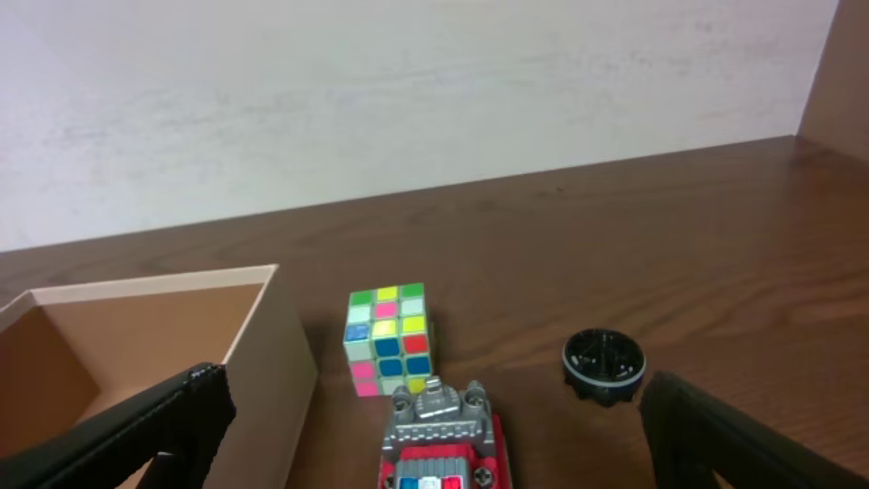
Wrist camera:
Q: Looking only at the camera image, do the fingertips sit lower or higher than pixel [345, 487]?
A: In the camera image, the fingertips appear higher than pixel [345, 487].
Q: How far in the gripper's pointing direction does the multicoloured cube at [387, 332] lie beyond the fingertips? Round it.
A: 6 inches ahead.
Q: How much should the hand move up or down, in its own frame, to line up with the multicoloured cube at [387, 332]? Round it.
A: Move 4 inches down.
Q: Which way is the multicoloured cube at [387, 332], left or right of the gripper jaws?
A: It's left for the multicoloured cube at [387, 332].
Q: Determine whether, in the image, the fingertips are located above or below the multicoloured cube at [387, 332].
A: The fingertips appear below the multicoloured cube at [387, 332] in the image.
